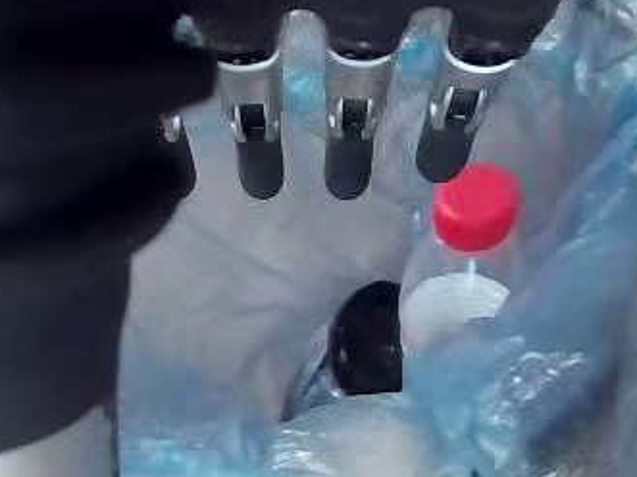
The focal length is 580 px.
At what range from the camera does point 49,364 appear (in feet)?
0.199

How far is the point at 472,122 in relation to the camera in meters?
0.137

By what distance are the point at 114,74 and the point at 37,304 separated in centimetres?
2.1

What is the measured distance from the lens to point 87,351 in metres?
0.065

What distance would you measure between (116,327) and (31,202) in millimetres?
28

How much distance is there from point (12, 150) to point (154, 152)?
15 millimetres

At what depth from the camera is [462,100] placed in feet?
0.414

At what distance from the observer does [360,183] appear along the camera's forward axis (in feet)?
0.567

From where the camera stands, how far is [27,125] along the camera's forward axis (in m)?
0.046

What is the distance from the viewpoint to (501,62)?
10.2 cm

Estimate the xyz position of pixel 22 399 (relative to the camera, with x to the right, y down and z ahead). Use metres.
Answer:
(-0.033, 0.018, 0.062)

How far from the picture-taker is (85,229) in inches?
2.04

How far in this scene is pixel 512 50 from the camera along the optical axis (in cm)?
9.6

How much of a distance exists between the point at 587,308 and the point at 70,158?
6.52 inches

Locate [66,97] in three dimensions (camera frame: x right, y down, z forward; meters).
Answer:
(-0.020, -0.011, 0.048)

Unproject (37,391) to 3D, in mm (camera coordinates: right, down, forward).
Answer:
(-32, 17, 63)

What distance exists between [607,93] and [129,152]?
156 mm
